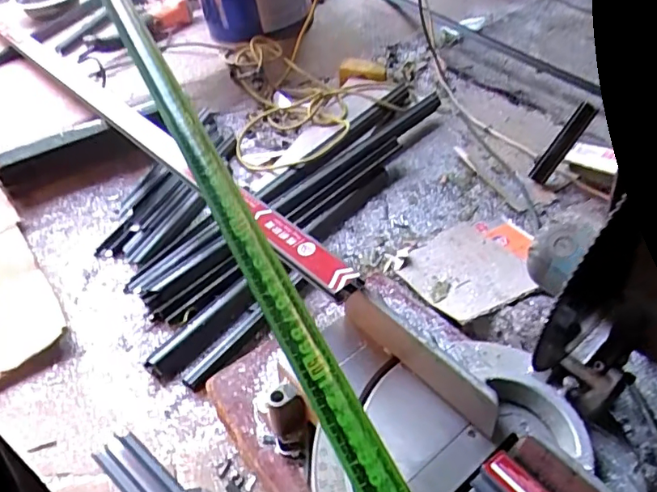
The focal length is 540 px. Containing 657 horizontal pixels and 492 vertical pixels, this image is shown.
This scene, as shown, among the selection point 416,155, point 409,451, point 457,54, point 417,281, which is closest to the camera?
point 409,451

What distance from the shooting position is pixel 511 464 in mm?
518

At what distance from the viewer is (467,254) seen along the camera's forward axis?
0.847 meters

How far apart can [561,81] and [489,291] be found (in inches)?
24.35

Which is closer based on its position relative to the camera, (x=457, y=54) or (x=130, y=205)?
(x=130, y=205)

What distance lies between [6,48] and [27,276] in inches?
29.42

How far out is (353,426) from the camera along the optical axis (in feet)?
0.830

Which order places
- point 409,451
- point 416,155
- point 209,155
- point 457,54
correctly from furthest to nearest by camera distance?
point 457,54, point 416,155, point 409,451, point 209,155

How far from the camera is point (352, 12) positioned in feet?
4.432

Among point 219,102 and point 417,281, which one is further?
point 219,102

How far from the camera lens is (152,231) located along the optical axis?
2.962 feet

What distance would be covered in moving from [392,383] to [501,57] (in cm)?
94.2

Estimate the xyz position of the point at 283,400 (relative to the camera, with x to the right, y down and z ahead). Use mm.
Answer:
(-51, 176, 610)

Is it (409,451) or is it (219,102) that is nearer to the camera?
(409,451)

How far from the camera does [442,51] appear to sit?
126.0 cm

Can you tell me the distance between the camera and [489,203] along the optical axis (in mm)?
943

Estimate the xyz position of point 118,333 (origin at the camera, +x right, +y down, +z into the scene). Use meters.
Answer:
(-0.307, 0.128, 0.784)

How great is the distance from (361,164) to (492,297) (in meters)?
0.359

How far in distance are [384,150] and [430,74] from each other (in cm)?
31.7

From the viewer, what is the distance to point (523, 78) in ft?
3.880

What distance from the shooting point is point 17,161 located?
93.5cm

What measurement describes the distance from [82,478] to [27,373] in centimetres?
19.3

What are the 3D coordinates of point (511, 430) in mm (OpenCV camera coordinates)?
(193, 193, 564)
